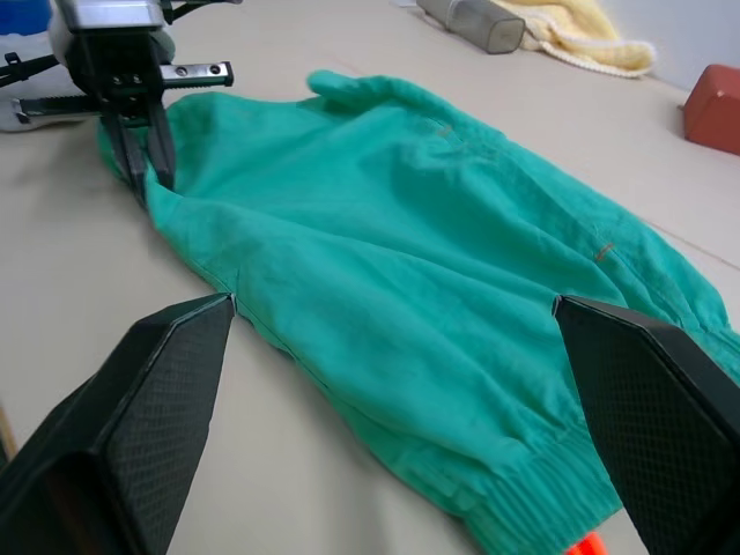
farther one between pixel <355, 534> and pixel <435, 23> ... pixel <435, 23>
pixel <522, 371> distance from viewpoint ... 197 mm
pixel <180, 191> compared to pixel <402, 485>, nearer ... pixel <402, 485>
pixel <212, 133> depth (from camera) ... 322 mm
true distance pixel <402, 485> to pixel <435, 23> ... 745 mm
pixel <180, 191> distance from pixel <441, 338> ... 191 mm
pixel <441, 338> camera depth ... 199 mm
